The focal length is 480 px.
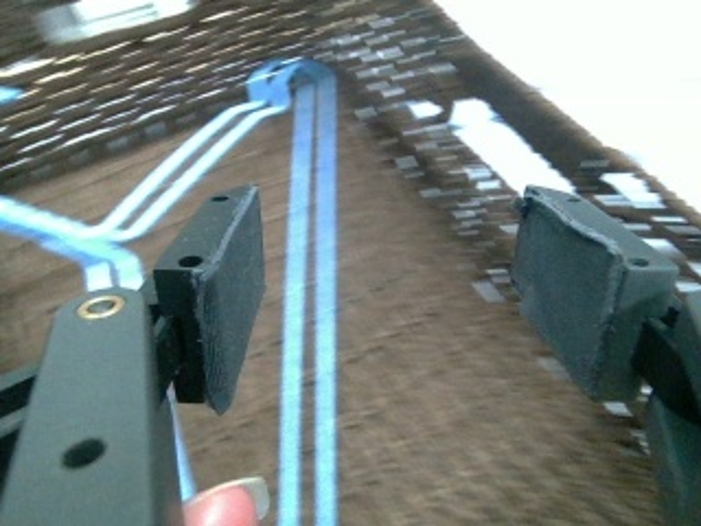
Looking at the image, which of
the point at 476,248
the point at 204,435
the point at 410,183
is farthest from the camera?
the point at 410,183

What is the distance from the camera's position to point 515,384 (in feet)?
0.783

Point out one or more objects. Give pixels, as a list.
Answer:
- hanger wires [327, 329]

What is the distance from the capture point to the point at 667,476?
6.9 cm

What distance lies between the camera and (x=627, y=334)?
0.263 feet

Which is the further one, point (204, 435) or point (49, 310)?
point (49, 310)

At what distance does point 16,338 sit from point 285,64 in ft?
0.785

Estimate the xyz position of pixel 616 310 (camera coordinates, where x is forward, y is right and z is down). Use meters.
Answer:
(0.079, 0.045, 0.008)

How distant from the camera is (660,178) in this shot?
6.66 inches

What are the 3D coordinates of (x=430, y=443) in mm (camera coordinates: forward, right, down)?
(221, 37, 84)

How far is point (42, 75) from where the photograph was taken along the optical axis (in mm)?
268

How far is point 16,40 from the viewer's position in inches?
9.78

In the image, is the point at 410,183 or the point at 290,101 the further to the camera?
the point at 290,101

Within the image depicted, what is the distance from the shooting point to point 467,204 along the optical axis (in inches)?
10.26

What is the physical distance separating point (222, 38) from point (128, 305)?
0.930ft

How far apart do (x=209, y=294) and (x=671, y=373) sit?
0.247 ft

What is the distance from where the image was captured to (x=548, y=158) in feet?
0.669

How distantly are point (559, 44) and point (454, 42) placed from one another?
0.243 meters
